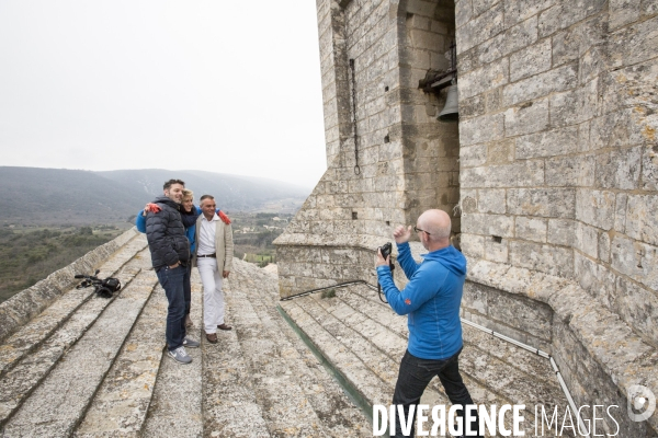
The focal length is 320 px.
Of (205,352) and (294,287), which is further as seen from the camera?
(294,287)

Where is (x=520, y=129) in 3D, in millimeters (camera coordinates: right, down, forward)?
(1804, -842, 3018)

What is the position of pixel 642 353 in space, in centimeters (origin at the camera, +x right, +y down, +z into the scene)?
(168, 72, 172)

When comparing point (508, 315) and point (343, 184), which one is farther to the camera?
point (343, 184)

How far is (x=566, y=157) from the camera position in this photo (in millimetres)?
2674

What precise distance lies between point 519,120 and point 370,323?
2895 mm

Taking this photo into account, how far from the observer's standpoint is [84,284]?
176 inches

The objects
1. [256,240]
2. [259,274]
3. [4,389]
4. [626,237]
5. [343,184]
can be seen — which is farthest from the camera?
[256,240]

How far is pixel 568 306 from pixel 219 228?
11.0 feet

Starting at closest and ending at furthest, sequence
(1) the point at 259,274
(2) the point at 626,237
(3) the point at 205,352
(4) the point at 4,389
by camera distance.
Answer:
(2) the point at 626,237
(4) the point at 4,389
(3) the point at 205,352
(1) the point at 259,274

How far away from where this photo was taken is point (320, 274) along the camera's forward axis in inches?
235

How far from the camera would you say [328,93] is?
5.89 meters

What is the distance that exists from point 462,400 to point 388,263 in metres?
1.03

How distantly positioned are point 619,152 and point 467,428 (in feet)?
6.50

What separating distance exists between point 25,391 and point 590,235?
4.18 m

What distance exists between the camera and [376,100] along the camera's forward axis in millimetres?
4965

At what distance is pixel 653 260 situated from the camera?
1.69 metres

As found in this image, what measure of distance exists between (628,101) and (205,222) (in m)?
3.68

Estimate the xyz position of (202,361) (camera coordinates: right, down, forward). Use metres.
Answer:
(-1.25, 1.41, 3.15)

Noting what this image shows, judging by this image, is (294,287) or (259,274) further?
(259,274)

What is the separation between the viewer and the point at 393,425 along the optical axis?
2.04 m

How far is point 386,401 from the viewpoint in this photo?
2.70 m

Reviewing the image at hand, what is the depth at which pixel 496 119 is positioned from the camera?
3.23m
